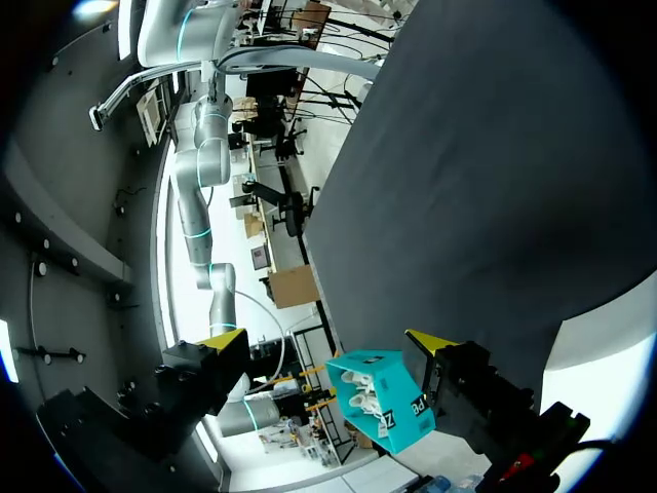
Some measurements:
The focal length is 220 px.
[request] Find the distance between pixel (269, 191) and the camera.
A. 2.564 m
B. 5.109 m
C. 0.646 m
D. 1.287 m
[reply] A.
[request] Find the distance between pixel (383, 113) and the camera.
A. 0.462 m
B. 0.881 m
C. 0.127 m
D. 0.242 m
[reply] A.
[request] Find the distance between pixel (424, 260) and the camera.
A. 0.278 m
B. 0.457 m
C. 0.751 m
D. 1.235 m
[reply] B.
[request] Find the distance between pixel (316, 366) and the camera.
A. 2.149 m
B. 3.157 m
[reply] B.
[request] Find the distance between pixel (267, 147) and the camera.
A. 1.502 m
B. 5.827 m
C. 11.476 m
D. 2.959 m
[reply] D.
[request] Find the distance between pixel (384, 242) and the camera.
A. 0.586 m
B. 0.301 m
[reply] A.
